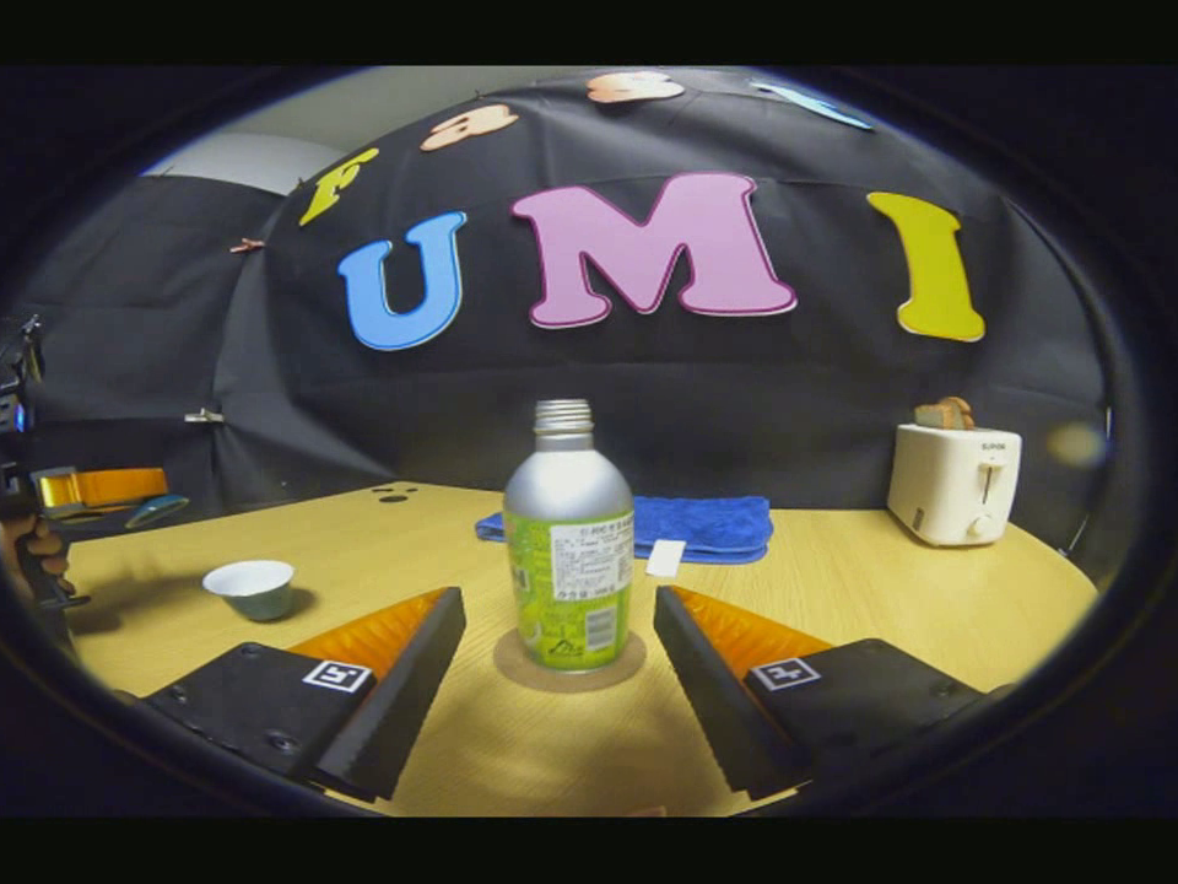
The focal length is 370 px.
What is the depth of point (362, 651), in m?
0.088
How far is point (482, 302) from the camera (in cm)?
52.5
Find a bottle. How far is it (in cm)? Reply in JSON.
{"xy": [569, 495], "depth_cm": 16.1}
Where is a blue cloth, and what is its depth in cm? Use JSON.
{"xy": [722, 526], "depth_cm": 39.0}
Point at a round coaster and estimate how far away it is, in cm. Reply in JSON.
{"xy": [558, 683], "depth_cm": 18.5}
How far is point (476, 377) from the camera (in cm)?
58.9
